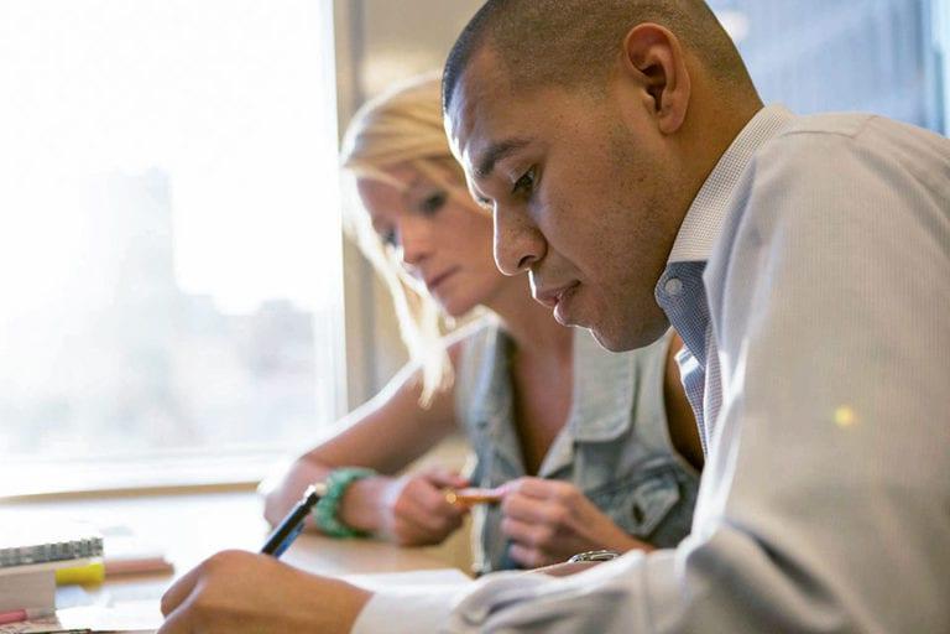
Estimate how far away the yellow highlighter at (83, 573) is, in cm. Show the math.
Endpoints: (55, 579), (105, 571)
Actual size ≈ 5.9 cm
Size in the image = √((105 - 55)² + (579 - 571)²) = 51 px
Focal length ≈ 1250 px
Distance = focal length · actual size / size in the image = 1250 · 5.9 / 51 = 144.6 cm
